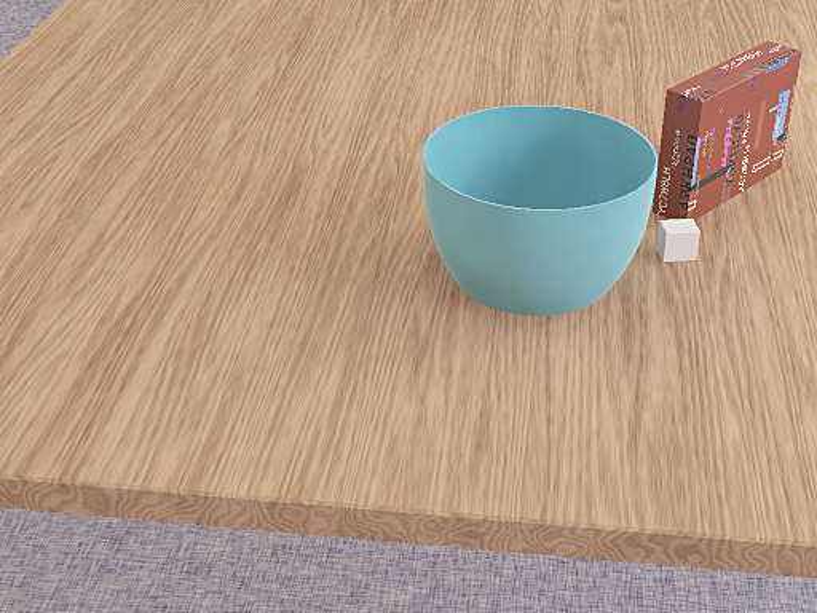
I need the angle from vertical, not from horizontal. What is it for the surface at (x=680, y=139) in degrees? 0
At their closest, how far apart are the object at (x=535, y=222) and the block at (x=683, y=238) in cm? 3
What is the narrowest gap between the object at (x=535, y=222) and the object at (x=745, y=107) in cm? 6
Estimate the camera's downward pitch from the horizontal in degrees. 34
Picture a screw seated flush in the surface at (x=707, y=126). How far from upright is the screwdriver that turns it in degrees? 90
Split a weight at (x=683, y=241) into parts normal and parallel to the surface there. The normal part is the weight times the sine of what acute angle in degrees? 1
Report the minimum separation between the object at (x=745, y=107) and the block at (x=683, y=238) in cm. 3
